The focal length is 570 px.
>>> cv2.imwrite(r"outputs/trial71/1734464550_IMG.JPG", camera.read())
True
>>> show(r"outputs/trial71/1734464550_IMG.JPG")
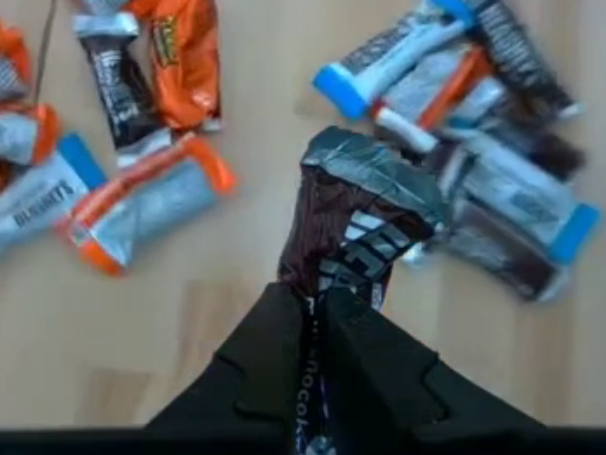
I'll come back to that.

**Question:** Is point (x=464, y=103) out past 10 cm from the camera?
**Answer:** Yes

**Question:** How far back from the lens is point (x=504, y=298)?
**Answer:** The camera is 31.2 cm from point (x=504, y=298).

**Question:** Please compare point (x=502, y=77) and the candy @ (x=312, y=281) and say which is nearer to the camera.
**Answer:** The candy @ (x=312, y=281).

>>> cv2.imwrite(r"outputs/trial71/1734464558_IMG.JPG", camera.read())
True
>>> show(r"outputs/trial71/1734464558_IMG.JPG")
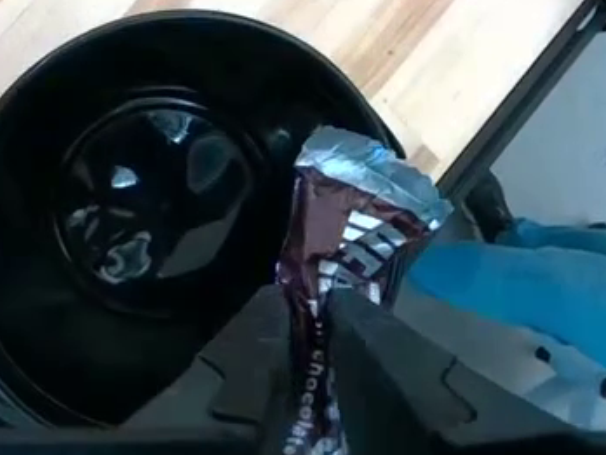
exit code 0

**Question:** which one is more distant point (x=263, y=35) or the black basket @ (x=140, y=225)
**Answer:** The black basket @ (x=140, y=225) lies farther out.

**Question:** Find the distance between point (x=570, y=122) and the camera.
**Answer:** Roughly 137.5 cm from the viewpoint.

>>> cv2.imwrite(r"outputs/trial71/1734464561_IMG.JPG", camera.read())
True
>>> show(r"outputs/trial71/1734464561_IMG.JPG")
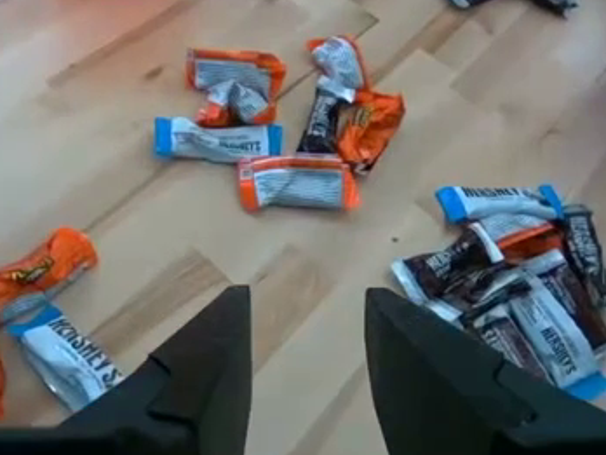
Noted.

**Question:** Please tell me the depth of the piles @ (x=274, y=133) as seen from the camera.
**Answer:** Roughly 41.2 cm from the viewpoint.

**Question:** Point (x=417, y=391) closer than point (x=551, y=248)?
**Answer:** Yes

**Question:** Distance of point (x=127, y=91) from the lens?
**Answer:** 41.8 cm from the camera.

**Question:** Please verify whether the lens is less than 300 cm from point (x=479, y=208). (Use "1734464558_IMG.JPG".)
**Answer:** Yes

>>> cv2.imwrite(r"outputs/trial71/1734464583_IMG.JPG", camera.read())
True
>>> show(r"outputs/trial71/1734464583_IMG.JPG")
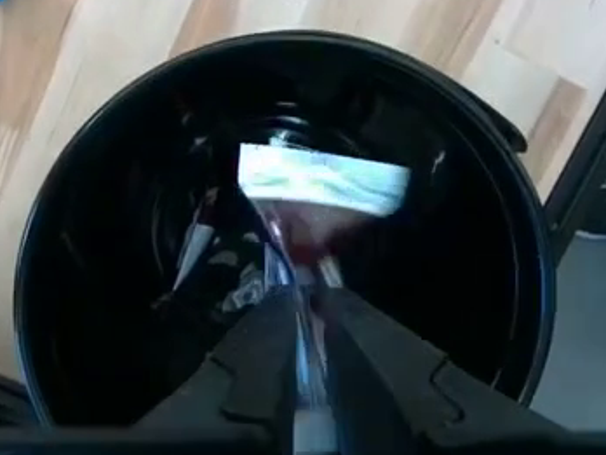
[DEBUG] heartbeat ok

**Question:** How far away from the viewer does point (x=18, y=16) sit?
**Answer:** Estimated at 23.3 cm.

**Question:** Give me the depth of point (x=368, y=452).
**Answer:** Estimated at 7.7 cm.

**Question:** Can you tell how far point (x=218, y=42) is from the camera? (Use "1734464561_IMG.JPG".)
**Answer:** Roughly 46.1 cm.

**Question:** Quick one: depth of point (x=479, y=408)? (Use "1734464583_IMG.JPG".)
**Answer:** Approximately 6.4 cm.

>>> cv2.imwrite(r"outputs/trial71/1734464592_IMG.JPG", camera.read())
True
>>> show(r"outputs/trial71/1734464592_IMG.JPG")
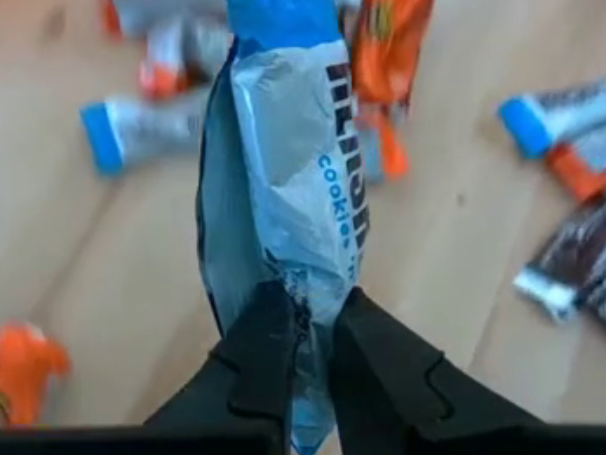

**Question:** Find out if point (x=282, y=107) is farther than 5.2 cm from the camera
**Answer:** Yes

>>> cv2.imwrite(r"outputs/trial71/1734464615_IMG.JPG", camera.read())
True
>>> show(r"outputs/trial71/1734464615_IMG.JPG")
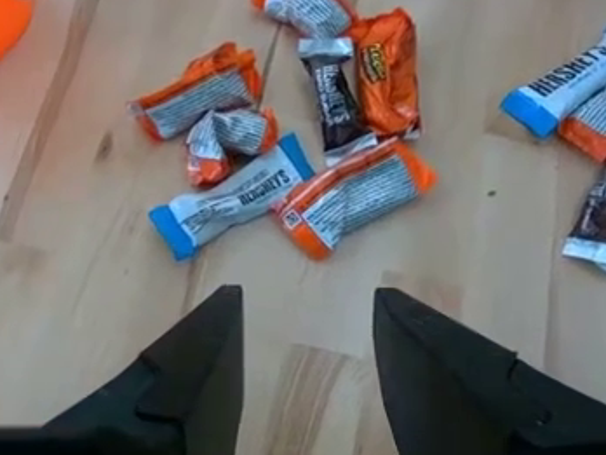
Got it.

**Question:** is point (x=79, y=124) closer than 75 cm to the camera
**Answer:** Yes

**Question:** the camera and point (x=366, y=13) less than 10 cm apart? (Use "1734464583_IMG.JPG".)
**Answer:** No

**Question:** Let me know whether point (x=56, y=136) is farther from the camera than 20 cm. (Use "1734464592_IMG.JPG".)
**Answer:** Yes

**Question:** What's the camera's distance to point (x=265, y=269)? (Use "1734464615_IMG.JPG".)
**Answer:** 30.6 cm, roughly.

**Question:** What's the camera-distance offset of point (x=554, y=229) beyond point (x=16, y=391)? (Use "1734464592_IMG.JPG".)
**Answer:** Close to 8.0 cm.

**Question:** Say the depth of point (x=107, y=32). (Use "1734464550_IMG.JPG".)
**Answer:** Roughly 26.6 cm.

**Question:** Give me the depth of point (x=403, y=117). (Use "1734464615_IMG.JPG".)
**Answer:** It's about 32.1 cm away.

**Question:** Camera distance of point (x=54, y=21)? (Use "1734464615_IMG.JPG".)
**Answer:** About 34.9 cm.

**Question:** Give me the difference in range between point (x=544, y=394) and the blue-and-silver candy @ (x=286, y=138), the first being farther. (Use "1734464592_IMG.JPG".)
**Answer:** Estimated 18.3 cm.

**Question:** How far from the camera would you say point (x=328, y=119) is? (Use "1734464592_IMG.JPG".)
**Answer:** 9.8 cm or so.

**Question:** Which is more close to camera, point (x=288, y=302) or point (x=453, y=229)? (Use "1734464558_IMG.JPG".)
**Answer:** Pretty sure it's point (x=288, y=302).

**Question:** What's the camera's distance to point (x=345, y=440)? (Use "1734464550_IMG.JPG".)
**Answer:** Estimated at 8.3 cm.

